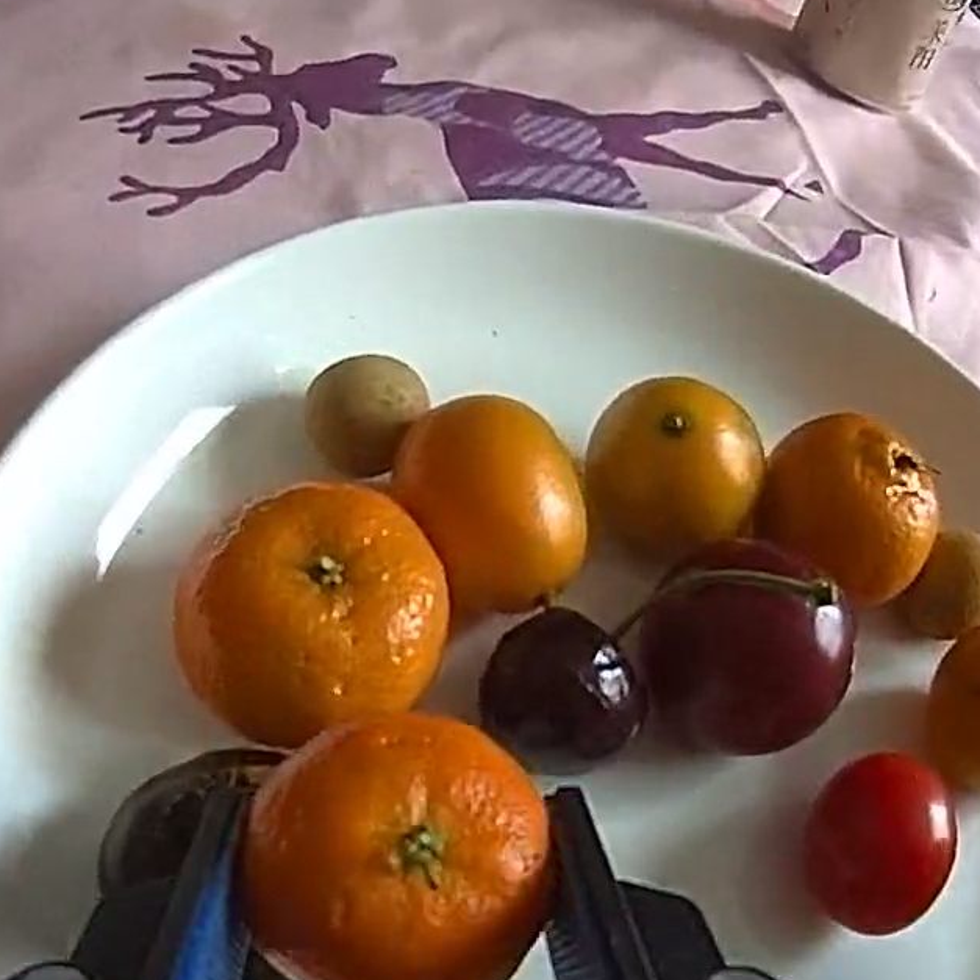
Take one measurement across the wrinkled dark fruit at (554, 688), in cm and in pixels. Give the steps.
Actual size: about 2.8 cm
Opposite edges: (502, 636), (616, 750)
Size in the image = sqrt((616 - 502)^2 + (750 - 636)^2) = 161 px
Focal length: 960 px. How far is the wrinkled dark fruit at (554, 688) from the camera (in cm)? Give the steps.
Depth = focal length * actual size / size in the image = 960 * 2.8 / 161 = 16.7 cm
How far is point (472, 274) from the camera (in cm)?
20.6
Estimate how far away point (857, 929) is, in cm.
14.9
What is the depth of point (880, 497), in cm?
17.1
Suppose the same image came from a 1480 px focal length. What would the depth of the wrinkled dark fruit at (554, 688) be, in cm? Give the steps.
Depth = focal length * actual size / size in the image = 1480 * 2.8 / 161 = 25.7 cm
